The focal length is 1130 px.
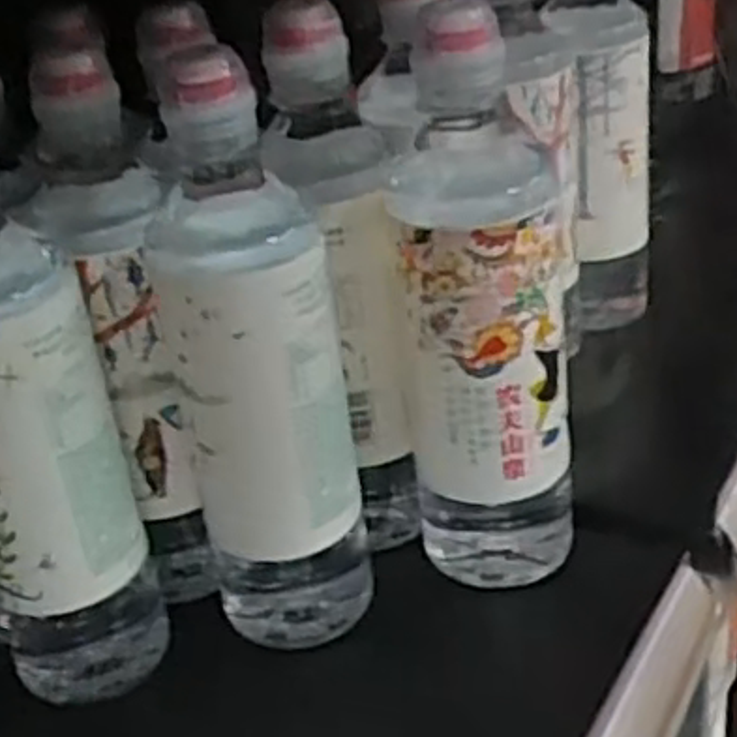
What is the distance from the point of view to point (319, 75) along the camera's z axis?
16.19 inches

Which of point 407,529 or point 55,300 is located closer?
point 55,300

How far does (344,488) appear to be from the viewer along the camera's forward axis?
42.3cm

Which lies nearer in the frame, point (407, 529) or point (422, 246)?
point (422, 246)

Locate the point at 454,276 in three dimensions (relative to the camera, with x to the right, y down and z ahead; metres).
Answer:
(0.030, -0.032, 0.395)

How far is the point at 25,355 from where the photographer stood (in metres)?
0.37

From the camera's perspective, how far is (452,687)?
47.1 cm

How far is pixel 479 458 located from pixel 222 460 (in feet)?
0.32

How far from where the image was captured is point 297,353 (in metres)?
0.39

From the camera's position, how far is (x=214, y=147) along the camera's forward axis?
0.37m

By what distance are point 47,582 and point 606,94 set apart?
1.214 ft

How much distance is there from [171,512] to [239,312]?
0.12 metres

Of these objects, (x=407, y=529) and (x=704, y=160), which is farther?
(x=704, y=160)

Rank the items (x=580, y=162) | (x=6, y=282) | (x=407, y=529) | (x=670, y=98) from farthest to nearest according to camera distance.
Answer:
(x=670, y=98) > (x=580, y=162) > (x=407, y=529) > (x=6, y=282)

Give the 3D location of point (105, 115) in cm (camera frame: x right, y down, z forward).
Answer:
(-9.5, -9.2, 40.4)

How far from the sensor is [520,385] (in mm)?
419

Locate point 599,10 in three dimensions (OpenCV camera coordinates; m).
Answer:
(0.119, -0.185, 0.589)

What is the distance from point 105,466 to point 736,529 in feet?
0.89

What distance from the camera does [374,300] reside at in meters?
0.44

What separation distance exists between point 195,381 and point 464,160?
0.425ft

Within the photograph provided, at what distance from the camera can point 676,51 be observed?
85.8 cm

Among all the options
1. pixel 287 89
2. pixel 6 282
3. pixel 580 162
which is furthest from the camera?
pixel 580 162

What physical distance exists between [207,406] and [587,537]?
0.19m
